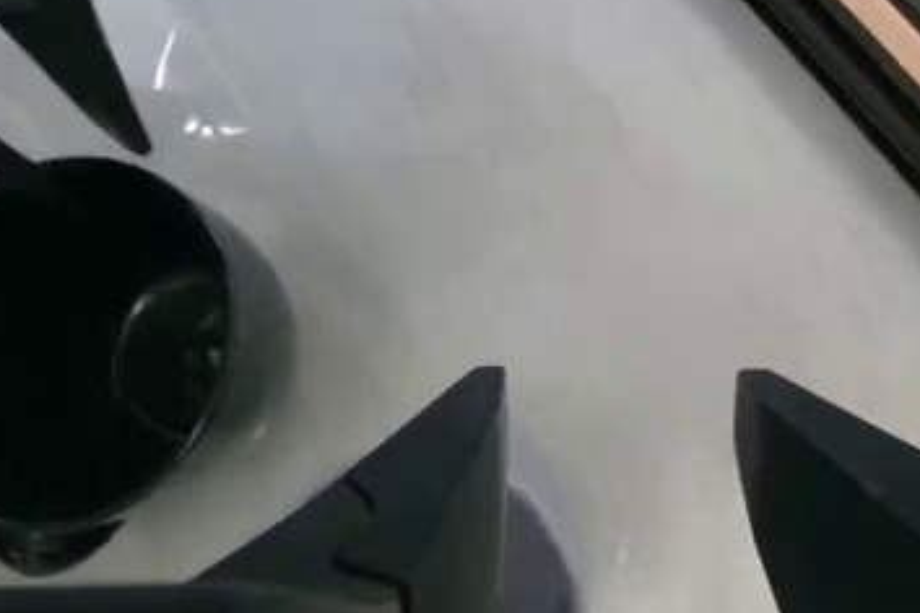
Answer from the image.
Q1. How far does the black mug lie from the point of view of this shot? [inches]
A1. 12.1 inches

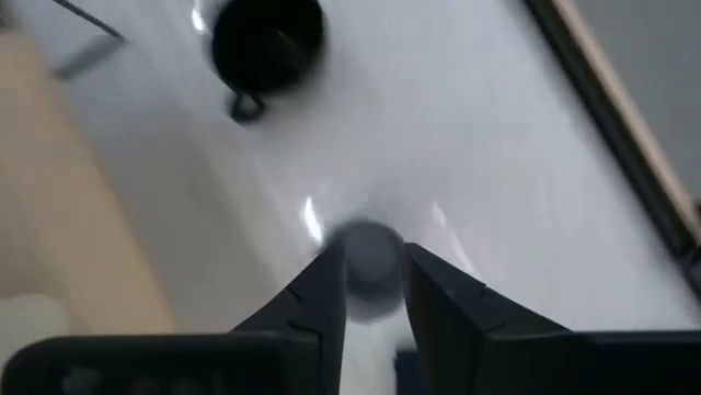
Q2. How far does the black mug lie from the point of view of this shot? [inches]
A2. 13.9 inches

